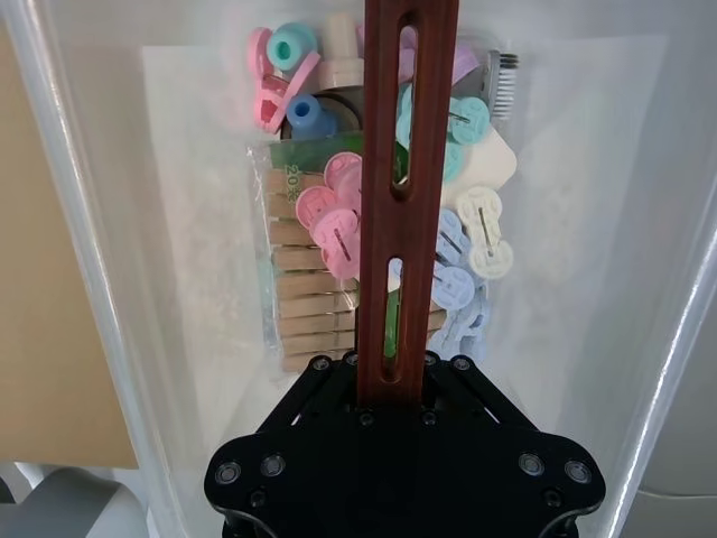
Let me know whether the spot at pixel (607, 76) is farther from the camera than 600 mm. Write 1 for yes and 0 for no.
0

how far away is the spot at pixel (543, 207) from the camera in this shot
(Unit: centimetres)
Roughly 28.5 cm.

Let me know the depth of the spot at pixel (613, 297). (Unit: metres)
Roughly 0.315 m.

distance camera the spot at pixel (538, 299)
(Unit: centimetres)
Roughly 32.0 cm.

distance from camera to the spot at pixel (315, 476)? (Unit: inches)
Roughly 4.2 in.

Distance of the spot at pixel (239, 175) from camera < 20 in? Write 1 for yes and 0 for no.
1

